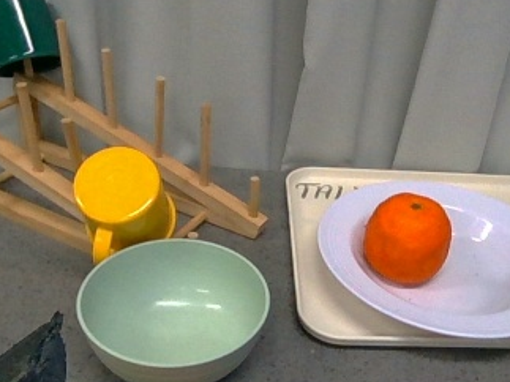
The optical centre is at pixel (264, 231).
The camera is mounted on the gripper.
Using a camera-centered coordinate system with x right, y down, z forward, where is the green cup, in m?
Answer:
[-0.246, -0.210, 0.625]
